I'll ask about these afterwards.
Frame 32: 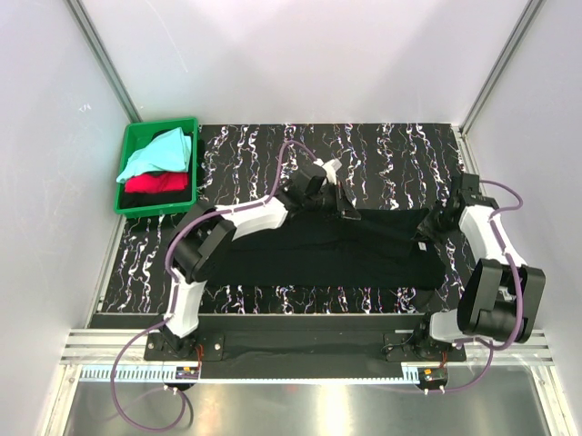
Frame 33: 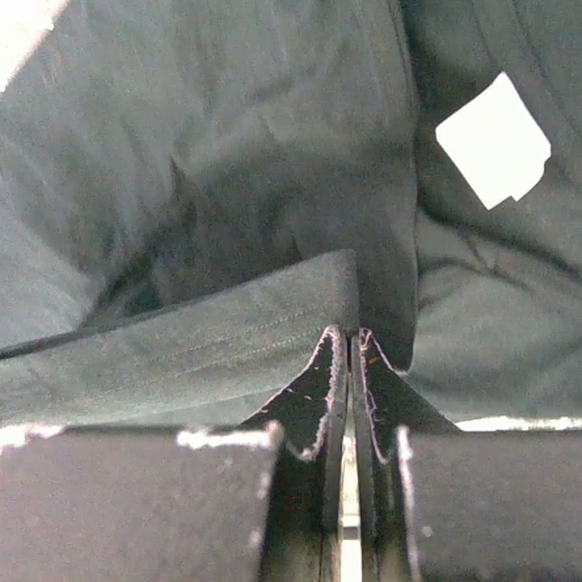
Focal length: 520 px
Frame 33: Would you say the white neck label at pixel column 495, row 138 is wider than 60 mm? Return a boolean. False
